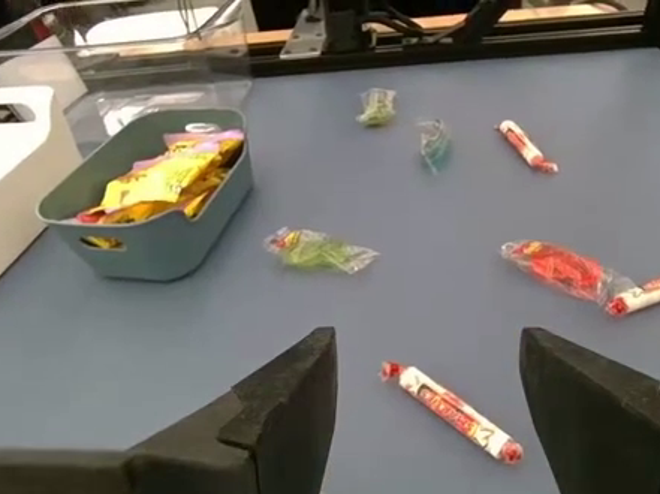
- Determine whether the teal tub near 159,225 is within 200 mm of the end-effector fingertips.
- Nope
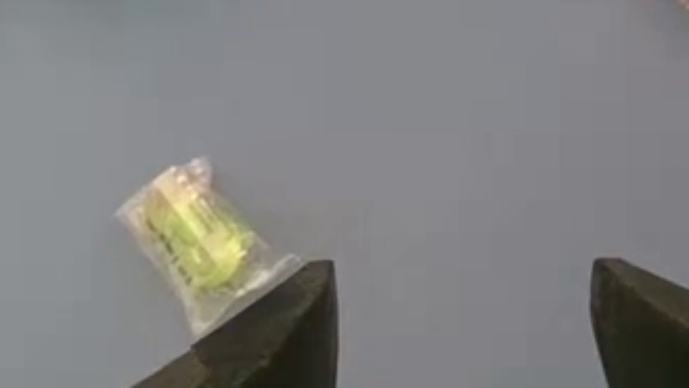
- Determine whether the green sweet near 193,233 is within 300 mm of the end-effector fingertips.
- Yep
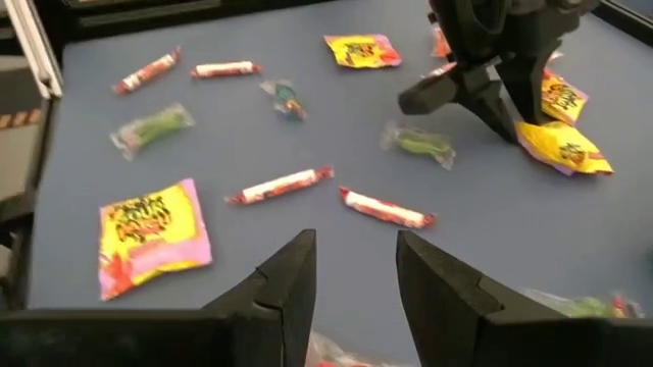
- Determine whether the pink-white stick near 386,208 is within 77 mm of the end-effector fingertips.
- Nope
